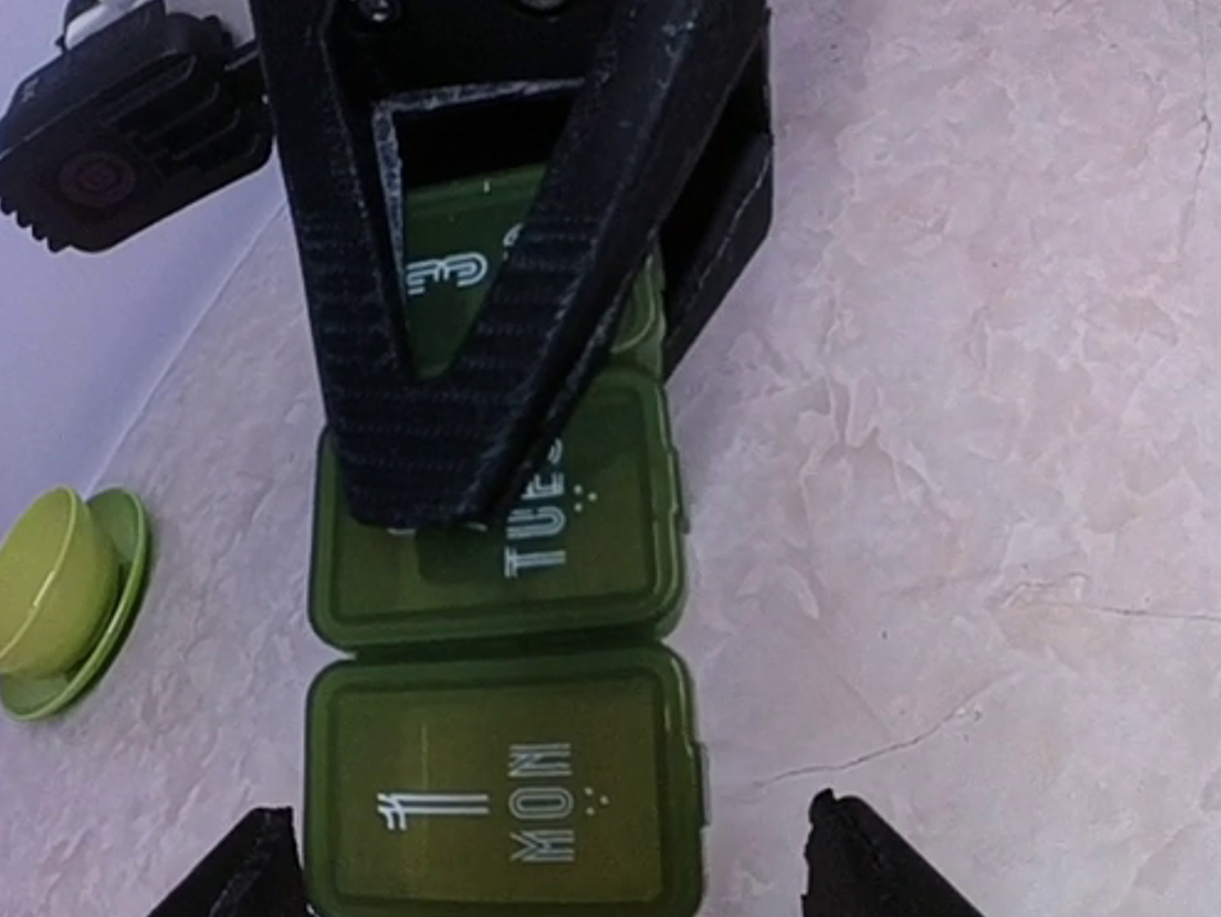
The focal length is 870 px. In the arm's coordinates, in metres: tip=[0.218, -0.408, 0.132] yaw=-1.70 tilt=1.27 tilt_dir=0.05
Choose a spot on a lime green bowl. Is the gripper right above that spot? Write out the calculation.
Lime green bowl: at (50, 587)
Going straight down, the gripper lands at: (554, 847)
Gap right in the picture ≈ -0.318 m
Gap up in the picture ≈ 0.172 m
Picture right, in the arm's axes = (cos(yaw), sin(yaw)) = (cos(-1.70), sin(-1.70)) = (-0.129, -0.992)
Picture up, in the arm's axes = (-sin(yaw), cos(yaw)) = (0.992, -0.129)
Move = gap right × picture right + gap up × picture up = -0.318 × (-0.129, -0.992) + 0.172 × (0.992, -0.129) = (0.212, 0.293) m
Goal = tip + move = (0.218, -0.408) + (0.212, 0.293) = (0.430, -0.115) m
Distance to move = √(0.212² + 0.293²) = 0.362 m
Lined up (within 0.02 m)? 0.362 ≥ 0.02, so no
